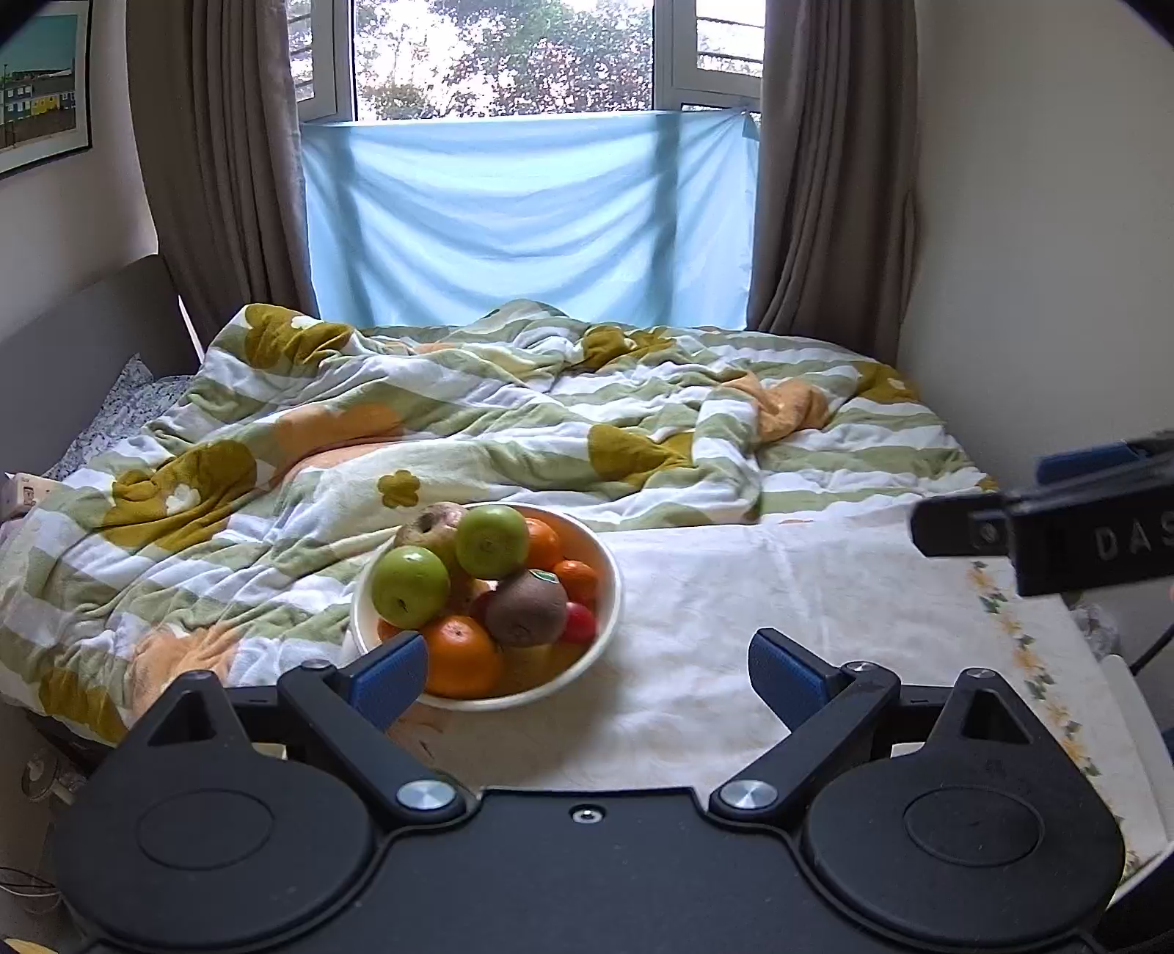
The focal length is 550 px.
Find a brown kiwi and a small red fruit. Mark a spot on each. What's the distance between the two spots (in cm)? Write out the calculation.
Brown kiwi: at (527, 607), depth ≈ 32.9 cm
Small red fruit: at (580, 621), depth ≈ 36.3 cm
Offset in the image plane ≈ 3.5 cm
Depth offset = 36.3 - 32.9 = 3.4 cm
Total distance = sqrt(offset in the image plane^2 + depth offset^2) = sqrt(3.5^2 + 3.4^2) = 4.9 cm
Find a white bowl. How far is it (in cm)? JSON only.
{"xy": [580, 544], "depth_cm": 42.5}
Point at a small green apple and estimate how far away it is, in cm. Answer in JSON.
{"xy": [409, 577], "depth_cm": 32.2}
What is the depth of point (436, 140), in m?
1.185
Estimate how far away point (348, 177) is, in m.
1.214
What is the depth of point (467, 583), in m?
0.363
